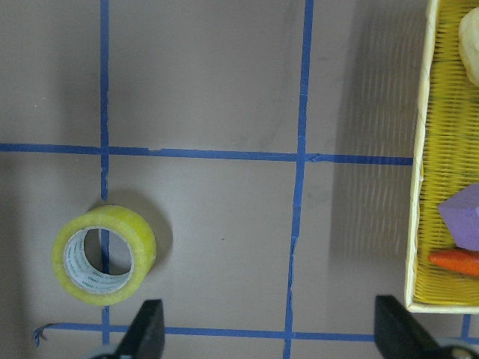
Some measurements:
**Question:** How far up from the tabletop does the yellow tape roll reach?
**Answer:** 2.0 inches

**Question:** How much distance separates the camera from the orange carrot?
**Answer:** 16.2 inches

